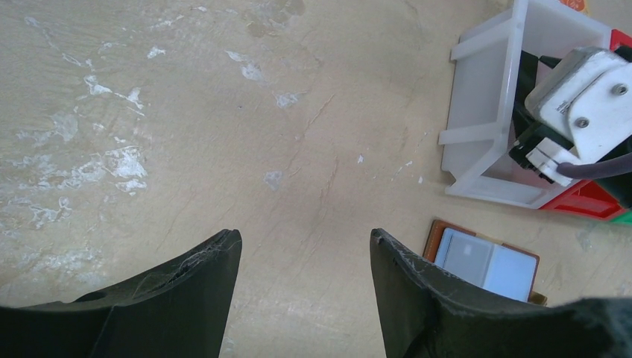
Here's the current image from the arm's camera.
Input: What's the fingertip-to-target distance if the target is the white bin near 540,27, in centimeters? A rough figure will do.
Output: 31 centimeters.
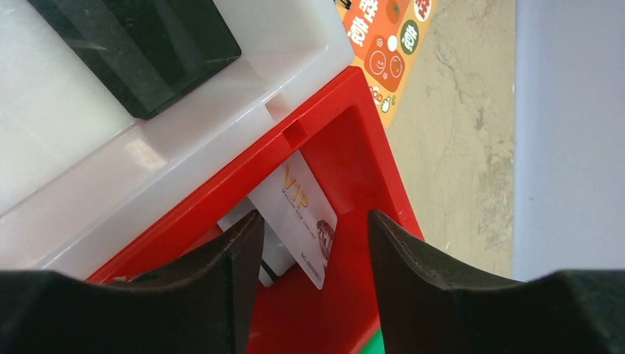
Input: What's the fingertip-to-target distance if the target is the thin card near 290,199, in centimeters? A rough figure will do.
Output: 2 centimeters.
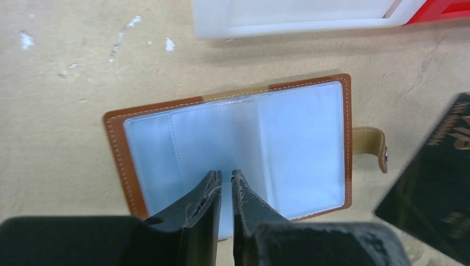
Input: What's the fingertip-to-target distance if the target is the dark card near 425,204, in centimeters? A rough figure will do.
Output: 11 centimeters.
